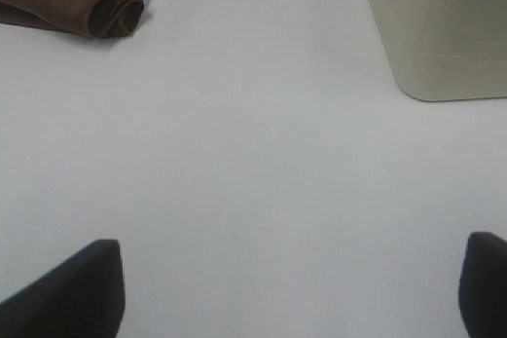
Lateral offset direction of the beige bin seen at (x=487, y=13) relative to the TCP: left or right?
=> Right.
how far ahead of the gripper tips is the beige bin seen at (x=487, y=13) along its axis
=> Approx. 28.6 cm.
